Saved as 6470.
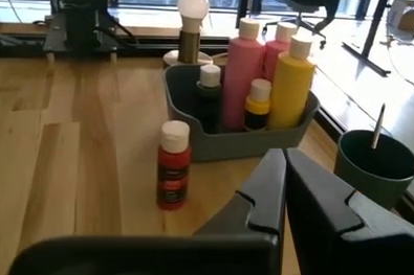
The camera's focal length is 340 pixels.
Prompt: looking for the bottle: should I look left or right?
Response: Right

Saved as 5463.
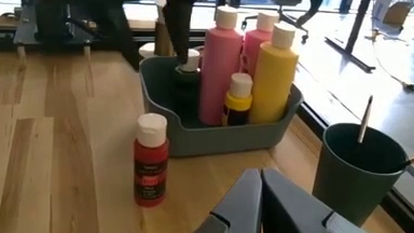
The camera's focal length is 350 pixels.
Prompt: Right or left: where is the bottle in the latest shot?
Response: Right

